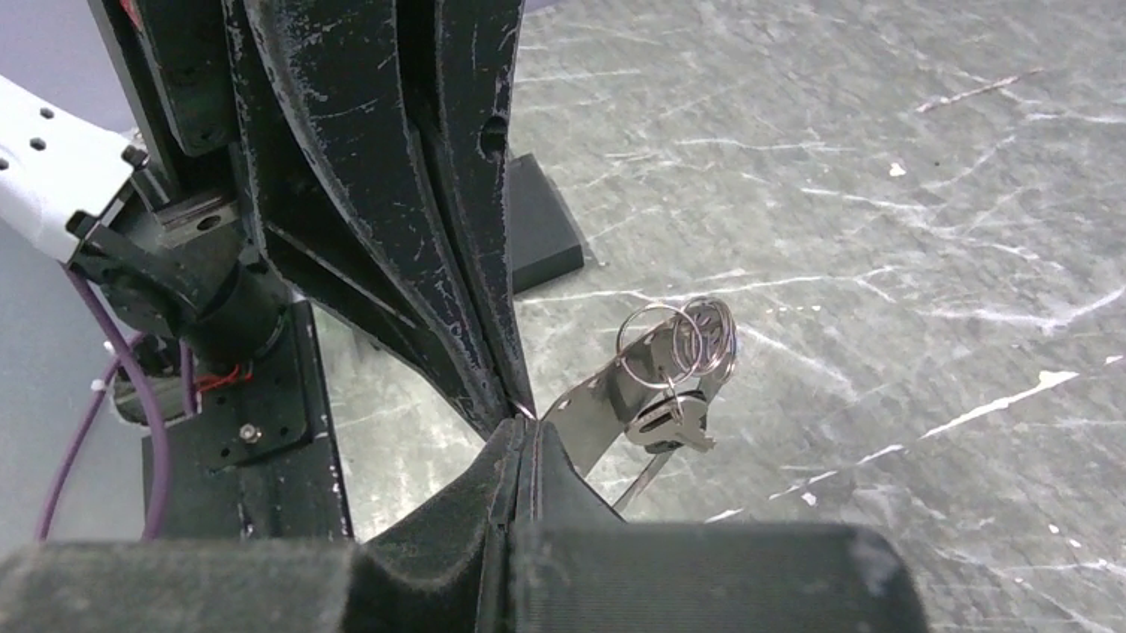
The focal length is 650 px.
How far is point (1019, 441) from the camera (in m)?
0.360
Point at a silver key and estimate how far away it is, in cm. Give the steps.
Position in the image: (668, 424)
Opposite edges: (630, 423), (704, 423)
Apparent size = 704 − 630 = 74 px
Real size ≈ 2.3 cm
Distance from the camera = focal length × real size ÷ apparent size = 650 × 2.3 ÷ 74 = 20.2 cm
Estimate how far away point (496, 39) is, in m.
0.116
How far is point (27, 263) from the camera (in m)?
0.541
